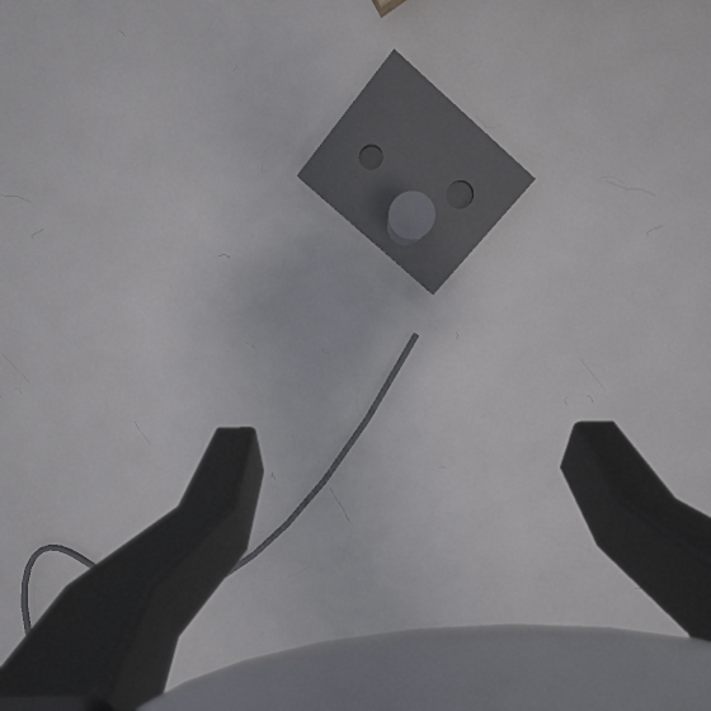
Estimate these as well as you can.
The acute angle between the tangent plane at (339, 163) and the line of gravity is 90 degrees.
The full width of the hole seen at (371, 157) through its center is 1.2 cm.
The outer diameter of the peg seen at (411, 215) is 1.8 cm.
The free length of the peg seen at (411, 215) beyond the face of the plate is 5.5 cm.
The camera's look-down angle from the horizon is 79 degrees.
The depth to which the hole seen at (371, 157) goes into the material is 0.6 cm.
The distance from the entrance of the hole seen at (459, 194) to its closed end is 0.5 cm.
